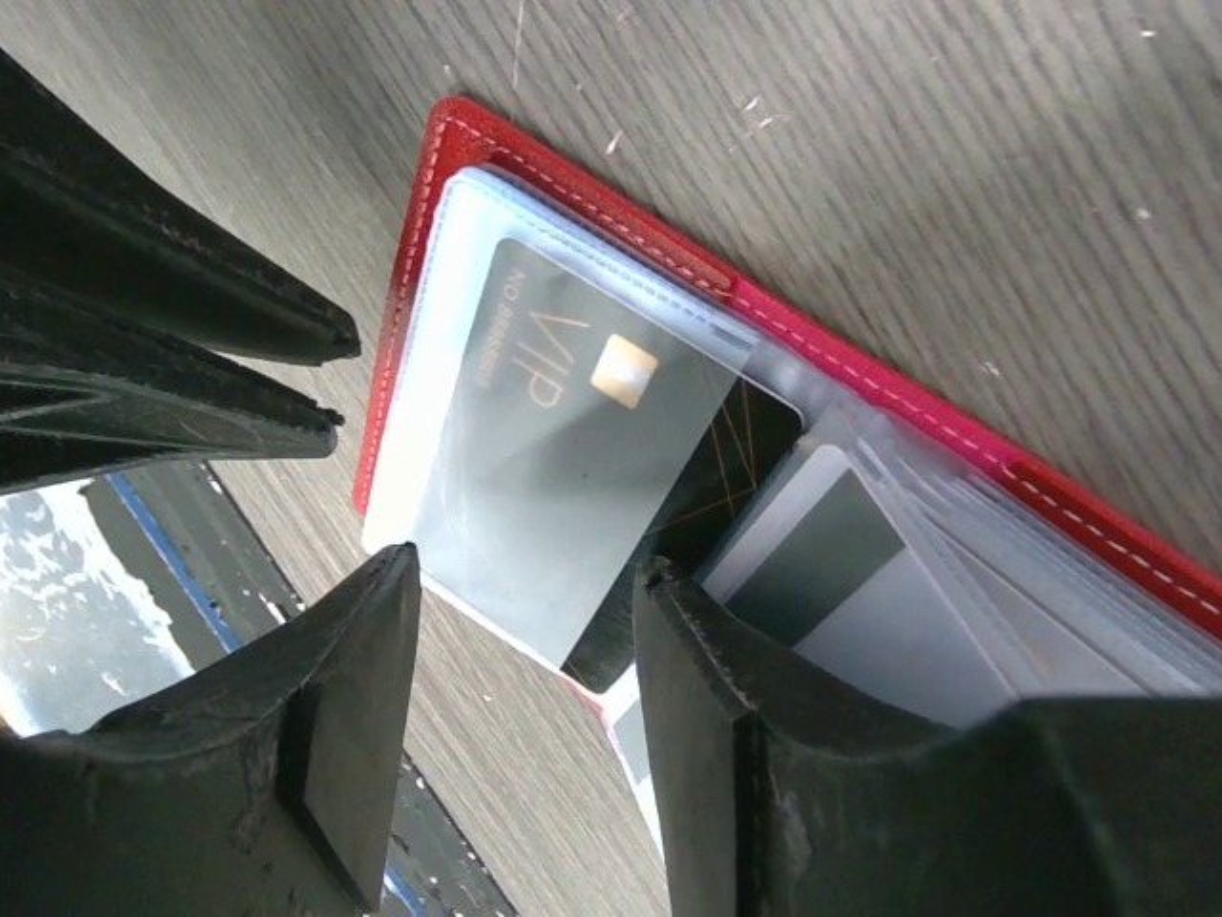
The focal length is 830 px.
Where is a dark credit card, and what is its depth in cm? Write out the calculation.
Position in the image: (613, 444)
Opposite edges: (453, 396), (706, 558)
Size in the image = sqrt((706 - 453)**2 + (558 - 396)**2) = 300 px
Physical size ~ 5.3 cm
Depth = focal length * physical size / size in the image = 830 * 5.3 / 300 = 14.7 cm
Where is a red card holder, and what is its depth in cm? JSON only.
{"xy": [474, 138], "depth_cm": 13.4}
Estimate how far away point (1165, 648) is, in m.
0.100
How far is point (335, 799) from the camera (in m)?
0.088
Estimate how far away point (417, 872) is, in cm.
29.7
